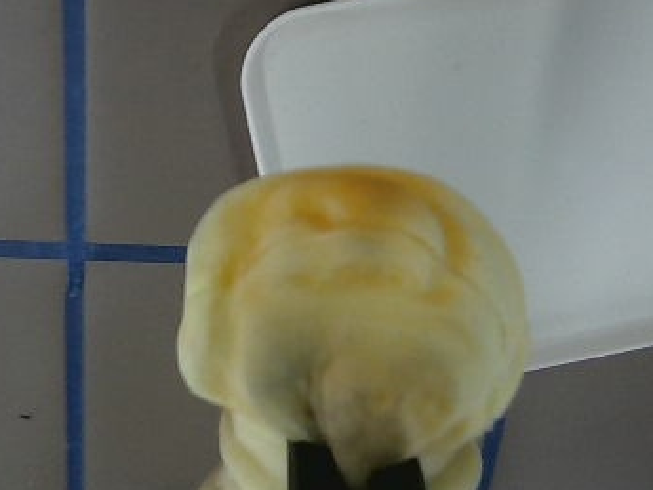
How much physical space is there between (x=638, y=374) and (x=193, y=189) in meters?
0.275

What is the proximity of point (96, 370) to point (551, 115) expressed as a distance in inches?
10.45

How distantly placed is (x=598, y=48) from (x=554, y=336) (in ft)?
0.529

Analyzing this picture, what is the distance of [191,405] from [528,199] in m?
0.209

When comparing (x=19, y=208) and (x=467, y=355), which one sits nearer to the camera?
(x=467, y=355)

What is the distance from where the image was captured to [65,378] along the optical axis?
468 millimetres

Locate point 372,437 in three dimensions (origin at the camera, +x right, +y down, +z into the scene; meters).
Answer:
(0.008, 0.033, 0.156)

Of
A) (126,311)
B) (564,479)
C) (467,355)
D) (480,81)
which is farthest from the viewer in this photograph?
(564,479)

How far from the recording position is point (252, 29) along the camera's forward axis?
0.390m

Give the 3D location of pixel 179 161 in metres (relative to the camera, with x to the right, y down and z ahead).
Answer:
(-0.070, -0.040, 0.417)

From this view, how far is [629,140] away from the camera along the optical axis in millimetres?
440

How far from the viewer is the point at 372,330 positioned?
0.528 ft

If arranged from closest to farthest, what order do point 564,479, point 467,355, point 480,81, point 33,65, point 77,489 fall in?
point 467,355 → point 33,65 → point 480,81 → point 77,489 → point 564,479

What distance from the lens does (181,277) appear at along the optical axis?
44.8 cm

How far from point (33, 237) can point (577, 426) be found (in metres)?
0.323

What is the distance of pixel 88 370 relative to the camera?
1.533 ft

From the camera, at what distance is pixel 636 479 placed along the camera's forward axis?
21.91 inches

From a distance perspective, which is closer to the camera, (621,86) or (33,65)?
(33,65)

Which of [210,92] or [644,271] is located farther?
[644,271]

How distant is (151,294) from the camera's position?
0.450m

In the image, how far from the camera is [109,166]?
1.357 feet

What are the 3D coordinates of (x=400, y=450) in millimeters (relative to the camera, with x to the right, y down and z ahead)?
(13, 35, 156)

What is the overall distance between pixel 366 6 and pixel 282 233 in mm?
246
